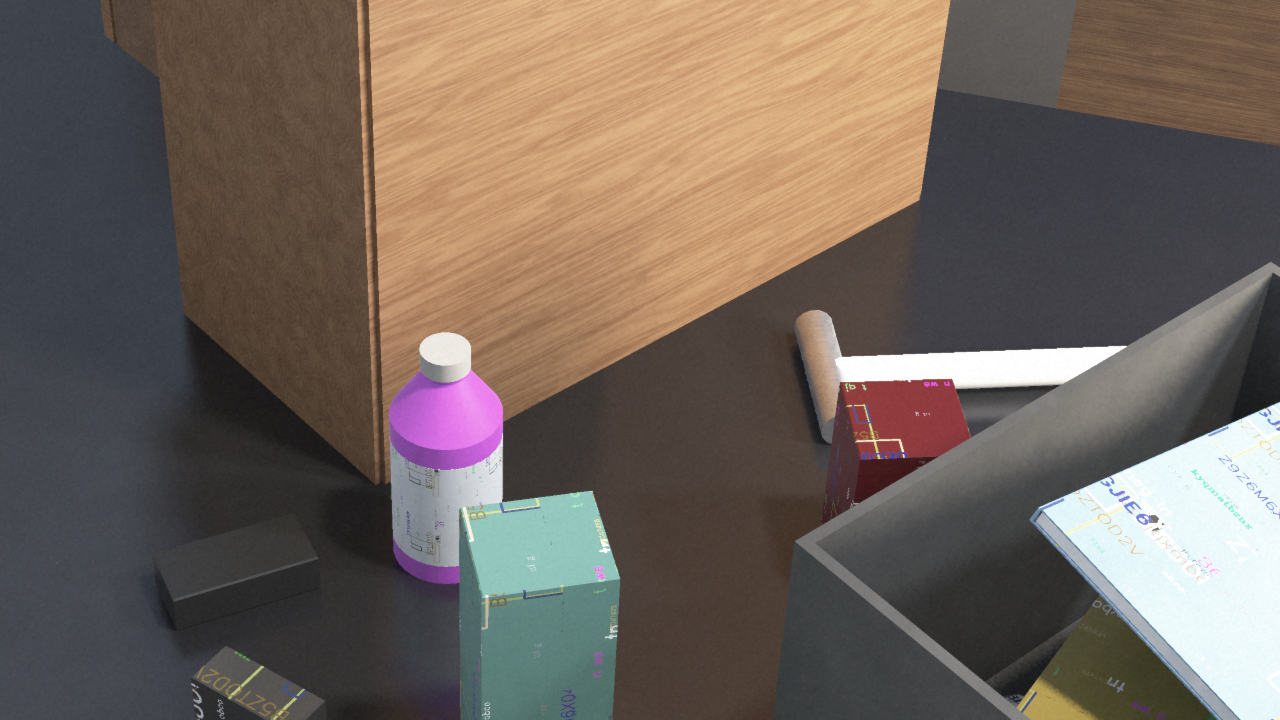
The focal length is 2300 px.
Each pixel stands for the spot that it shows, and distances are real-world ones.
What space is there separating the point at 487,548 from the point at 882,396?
309mm

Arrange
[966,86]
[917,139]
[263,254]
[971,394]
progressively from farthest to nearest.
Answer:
[966,86]
[917,139]
[971,394]
[263,254]

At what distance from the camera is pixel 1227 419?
1405 mm

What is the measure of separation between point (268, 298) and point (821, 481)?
1.242 feet

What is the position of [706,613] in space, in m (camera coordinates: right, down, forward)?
(0.041, 0.155, 1.410)

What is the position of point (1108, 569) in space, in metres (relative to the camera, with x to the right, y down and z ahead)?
(0.229, 0.102, 1.127)

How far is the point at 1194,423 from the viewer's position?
54.14 inches

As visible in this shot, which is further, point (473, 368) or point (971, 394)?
point (971, 394)

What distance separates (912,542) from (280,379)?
0.501 metres

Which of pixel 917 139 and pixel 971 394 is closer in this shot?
pixel 971 394

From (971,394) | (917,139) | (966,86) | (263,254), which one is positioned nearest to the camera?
(263,254)

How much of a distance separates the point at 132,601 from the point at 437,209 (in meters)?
0.301

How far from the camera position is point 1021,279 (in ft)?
5.512

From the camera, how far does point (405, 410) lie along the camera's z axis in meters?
1.355

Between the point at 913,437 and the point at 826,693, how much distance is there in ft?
0.742

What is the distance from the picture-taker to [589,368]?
157.1 centimetres

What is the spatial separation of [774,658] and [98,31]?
0.846m

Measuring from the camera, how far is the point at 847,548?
3.846ft

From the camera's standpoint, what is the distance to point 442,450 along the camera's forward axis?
1.347 metres

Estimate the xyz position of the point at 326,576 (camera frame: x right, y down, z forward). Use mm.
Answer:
(-193, 133, 1419)

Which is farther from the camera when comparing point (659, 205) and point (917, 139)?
point (917, 139)

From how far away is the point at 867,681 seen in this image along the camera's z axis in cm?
114.6

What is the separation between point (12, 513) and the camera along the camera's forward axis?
1448 mm
